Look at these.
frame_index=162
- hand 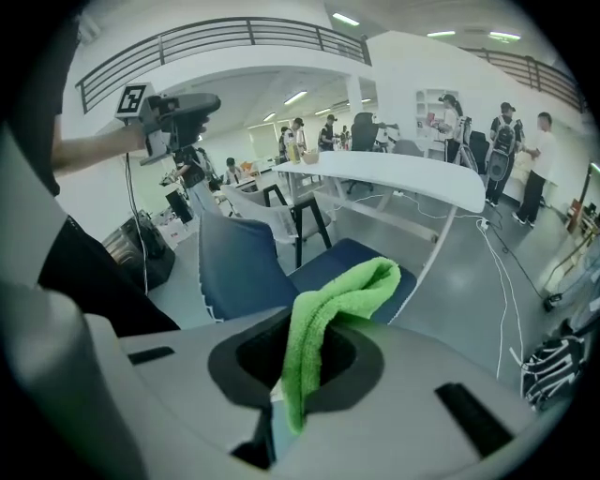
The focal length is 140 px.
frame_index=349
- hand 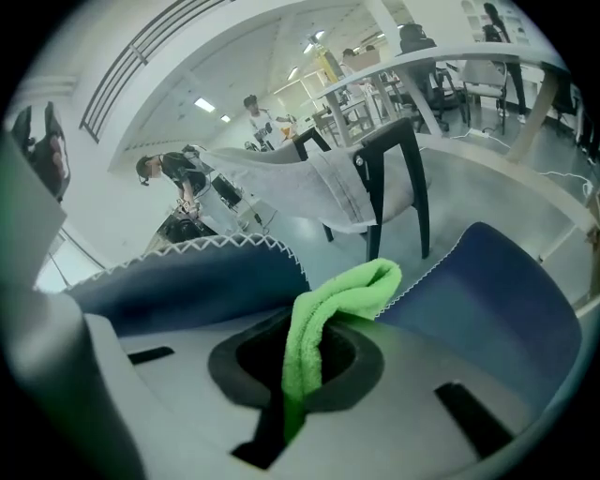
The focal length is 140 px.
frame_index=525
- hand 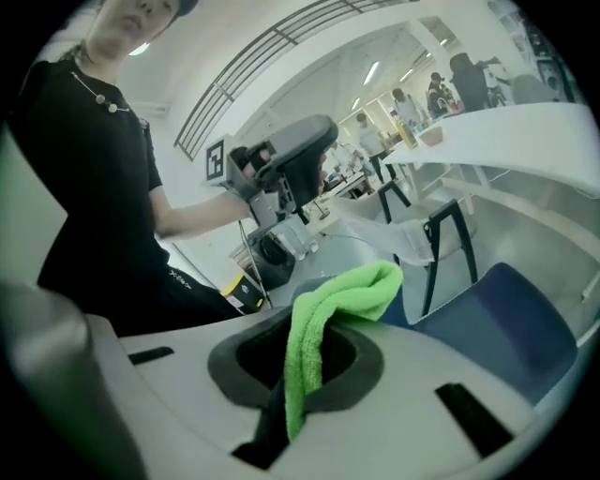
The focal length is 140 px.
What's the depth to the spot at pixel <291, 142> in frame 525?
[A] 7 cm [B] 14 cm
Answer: B
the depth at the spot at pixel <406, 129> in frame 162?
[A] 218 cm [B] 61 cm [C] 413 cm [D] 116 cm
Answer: A
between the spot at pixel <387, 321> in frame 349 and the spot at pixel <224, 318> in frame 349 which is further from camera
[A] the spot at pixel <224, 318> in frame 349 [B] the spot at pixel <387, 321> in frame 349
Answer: B
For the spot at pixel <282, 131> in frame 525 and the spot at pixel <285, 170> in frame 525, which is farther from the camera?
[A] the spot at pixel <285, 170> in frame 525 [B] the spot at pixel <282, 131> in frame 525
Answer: A
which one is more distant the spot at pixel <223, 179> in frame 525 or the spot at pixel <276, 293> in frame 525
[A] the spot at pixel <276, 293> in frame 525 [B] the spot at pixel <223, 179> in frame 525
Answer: A
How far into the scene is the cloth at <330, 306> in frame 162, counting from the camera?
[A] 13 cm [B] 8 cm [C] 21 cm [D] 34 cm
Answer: B
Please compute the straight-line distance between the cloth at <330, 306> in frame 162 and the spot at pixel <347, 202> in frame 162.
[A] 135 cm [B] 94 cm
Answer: B
